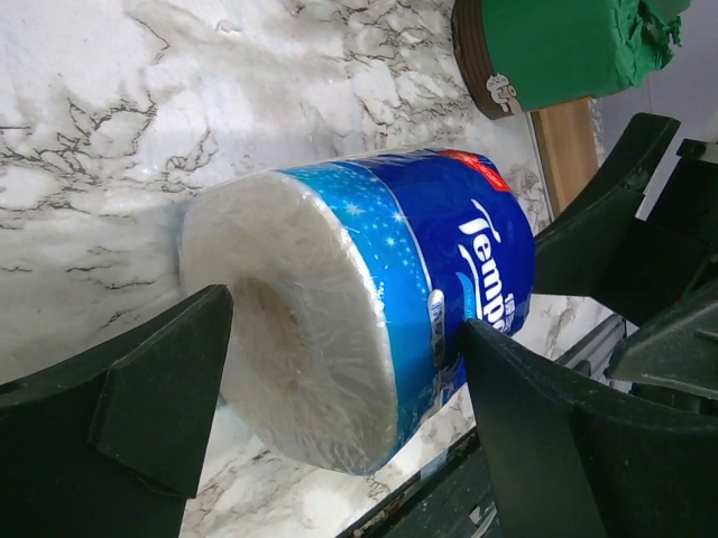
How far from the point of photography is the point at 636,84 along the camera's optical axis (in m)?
0.32

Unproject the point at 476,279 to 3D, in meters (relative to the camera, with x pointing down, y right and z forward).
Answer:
(0.002, 0.038, 0.146)

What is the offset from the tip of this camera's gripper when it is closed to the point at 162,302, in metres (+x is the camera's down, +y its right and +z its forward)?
(-0.008, -0.073, 0.024)

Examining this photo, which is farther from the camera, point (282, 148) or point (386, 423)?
point (282, 148)

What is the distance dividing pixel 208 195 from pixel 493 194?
4.17 inches

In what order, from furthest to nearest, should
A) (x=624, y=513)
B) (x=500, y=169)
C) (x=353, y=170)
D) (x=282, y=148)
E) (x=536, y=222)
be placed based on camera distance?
(x=536, y=222) > (x=500, y=169) > (x=282, y=148) > (x=353, y=170) > (x=624, y=513)

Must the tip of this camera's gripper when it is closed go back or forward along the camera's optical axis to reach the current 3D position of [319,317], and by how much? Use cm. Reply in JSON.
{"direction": "back", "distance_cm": 2.3}

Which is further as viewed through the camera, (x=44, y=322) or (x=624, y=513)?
(x=44, y=322)

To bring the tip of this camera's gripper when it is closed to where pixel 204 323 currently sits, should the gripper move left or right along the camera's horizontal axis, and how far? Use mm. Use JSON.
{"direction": "left", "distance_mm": 39}

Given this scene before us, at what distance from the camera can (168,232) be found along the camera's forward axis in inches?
6.93

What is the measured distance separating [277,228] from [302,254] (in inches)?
0.47

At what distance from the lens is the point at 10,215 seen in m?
0.14

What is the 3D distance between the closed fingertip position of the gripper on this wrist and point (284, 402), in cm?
3.4

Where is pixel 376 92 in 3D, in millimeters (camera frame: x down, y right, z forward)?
(-114, 9, 274)

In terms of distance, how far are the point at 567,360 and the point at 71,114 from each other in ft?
1.79

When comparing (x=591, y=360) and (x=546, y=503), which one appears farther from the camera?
(x=591, y=360)

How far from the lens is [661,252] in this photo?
218 mm

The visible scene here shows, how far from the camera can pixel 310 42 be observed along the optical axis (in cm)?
23.3

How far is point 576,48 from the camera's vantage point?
301 millimetres

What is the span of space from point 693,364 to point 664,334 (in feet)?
0.10

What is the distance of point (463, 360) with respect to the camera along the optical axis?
14.4cm

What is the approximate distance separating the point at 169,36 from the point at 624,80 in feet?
0.98

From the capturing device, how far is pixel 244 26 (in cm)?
20.3

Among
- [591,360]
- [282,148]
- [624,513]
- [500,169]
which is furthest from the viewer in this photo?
[591,360]

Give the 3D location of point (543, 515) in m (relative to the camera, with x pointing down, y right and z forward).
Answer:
(0.048, 0.036, 0.086)

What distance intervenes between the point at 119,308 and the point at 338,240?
98 millimetres

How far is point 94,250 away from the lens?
156mm
